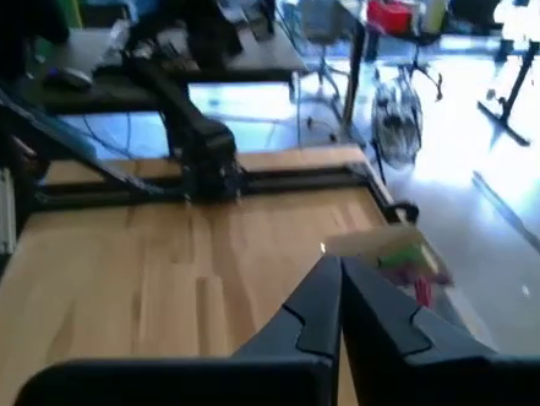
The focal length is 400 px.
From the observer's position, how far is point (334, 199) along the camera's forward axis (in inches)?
35.83

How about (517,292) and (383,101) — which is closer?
(517,292)

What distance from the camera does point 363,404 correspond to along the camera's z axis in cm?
8.0

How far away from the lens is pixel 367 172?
97.0 cm

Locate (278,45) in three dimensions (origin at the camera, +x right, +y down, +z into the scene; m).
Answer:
(0.030, -0.508, 1.284)

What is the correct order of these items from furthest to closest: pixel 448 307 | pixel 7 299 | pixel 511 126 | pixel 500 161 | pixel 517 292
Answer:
pixel 511 126 → pixel 500 161 → pixel 517 292 → pixel 7 299 → pixel 448 307

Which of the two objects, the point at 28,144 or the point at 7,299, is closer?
the point at 7,299

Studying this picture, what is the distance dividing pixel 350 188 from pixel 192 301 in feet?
1.518

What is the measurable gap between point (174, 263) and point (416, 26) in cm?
226.5

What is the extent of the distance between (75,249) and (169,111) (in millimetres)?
324

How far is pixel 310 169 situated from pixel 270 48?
0.515 m

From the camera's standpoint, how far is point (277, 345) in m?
0.061

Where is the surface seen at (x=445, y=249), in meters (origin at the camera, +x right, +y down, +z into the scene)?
(0.927, 0.246, 2.020)

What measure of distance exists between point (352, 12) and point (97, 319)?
2678 mm

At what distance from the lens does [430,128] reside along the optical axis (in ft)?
10.204

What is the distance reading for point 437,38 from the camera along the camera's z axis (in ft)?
7.697

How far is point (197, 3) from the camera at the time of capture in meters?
0.607

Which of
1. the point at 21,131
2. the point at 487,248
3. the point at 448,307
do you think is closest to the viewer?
the point at 448,307

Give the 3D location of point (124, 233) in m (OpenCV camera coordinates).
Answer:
(-0.282, 0.060, 0.801)

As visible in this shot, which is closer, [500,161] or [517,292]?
[517,292]

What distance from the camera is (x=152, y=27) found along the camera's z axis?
758mm

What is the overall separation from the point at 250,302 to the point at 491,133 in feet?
10.281

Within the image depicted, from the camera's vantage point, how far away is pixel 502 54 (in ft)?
13.827
